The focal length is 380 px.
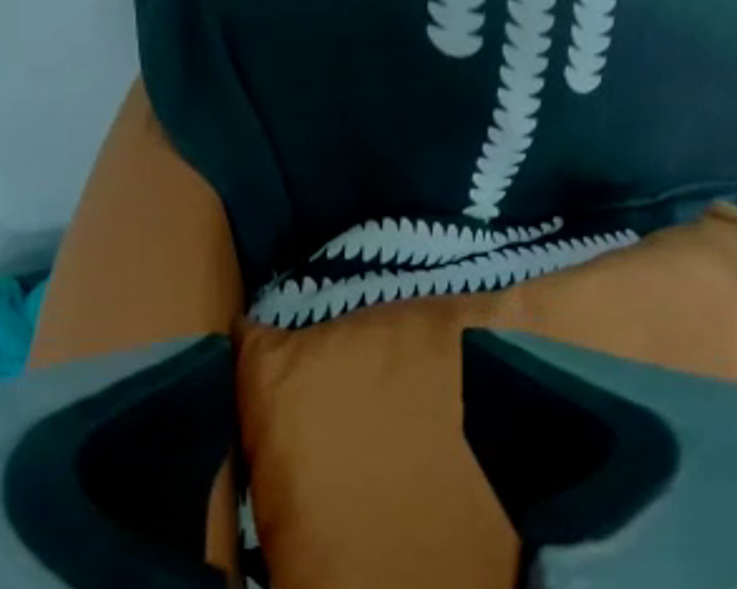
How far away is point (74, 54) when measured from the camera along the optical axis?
9.12 inches

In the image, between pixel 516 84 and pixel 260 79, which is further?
pixel 516 84

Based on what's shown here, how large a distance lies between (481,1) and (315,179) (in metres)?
0.19

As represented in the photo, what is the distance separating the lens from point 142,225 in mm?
196

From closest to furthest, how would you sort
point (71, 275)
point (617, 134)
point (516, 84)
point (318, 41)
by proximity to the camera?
point (71, 275), point (318, 41), point (516, 84), point (617, 134)

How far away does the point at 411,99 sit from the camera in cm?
25.5

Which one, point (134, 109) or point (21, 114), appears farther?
point (21, 114)

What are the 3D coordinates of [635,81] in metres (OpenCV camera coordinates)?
(0.258, -0.178, 0.278)

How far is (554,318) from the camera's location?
10.35 inches

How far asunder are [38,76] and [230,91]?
22.5 centimetres

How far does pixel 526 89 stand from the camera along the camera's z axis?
26.5 centimetres

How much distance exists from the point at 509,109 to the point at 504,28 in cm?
6.9

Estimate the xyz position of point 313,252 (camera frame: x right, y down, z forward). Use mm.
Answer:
(-52, -37, 356)

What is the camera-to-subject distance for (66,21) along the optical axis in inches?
8.02

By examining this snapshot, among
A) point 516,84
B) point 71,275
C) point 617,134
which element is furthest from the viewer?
point 617,134

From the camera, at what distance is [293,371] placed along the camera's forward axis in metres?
0.23

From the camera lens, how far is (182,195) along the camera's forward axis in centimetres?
21.5

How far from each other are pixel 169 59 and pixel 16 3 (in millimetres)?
183

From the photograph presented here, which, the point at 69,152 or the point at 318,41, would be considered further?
the point at 69,152

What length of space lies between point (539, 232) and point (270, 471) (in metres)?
0.36

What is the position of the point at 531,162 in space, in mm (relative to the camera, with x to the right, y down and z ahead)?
(157, -116, 330)

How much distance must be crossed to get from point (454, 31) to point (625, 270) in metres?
0.23

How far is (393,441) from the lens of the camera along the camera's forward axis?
22.0 centimetres
